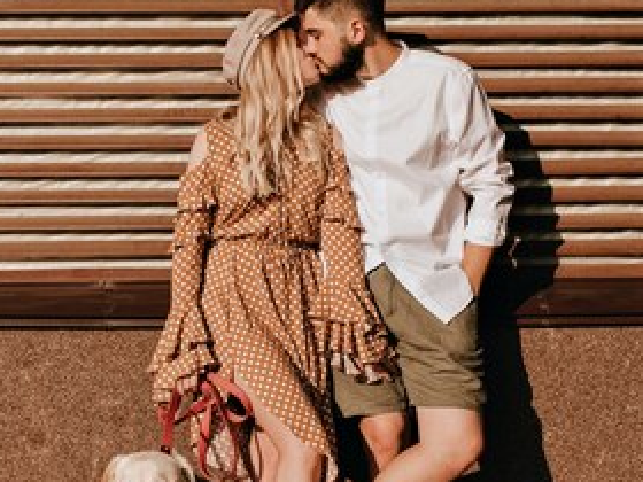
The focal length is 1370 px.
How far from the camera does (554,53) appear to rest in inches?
206

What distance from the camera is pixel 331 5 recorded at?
4786 millimetres

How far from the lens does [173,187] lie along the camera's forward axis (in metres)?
5.15

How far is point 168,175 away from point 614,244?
1713 millimetres

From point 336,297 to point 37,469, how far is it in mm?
1310

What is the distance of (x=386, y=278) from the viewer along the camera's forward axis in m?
4.87

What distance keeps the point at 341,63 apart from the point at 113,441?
1621 mm

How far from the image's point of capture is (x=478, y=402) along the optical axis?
4.83 metres

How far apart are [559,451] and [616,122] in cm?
127

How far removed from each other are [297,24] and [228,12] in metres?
0.44

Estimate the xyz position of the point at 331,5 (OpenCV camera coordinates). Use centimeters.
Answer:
(3, -81, 479)

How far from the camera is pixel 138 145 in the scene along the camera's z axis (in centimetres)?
513

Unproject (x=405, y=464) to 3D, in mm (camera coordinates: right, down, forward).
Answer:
(295, 788, 4802)

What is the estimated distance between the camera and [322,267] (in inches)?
192

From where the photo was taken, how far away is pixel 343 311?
478 centimetres

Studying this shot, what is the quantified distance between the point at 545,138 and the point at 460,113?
0.57 meters

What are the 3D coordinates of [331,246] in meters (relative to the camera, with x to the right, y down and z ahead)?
(0.04, 0.02, 4.84)

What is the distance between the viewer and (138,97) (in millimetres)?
5162
